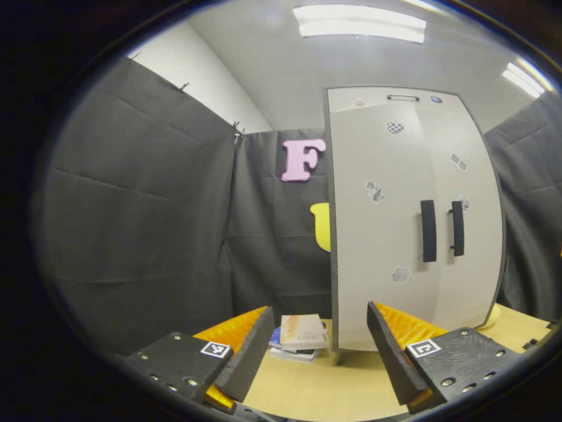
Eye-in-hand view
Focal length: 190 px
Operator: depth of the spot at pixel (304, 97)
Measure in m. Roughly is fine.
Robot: The camera is 2.49 metres from the spot at pixel (304, 97).
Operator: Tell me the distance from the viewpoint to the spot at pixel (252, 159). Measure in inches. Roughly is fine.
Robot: The camera is 57 inches from the spot at pixel (252, 159).
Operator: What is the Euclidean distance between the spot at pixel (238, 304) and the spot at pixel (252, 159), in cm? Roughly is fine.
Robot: I'd say 123 centimetres.
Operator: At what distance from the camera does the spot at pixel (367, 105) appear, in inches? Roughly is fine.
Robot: It's about 22 inches away.
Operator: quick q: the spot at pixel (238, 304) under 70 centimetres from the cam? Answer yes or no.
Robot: No.
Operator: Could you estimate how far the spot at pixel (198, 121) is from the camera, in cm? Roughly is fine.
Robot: The camera is 109 centimetres from the spot at pixel (198, 121).
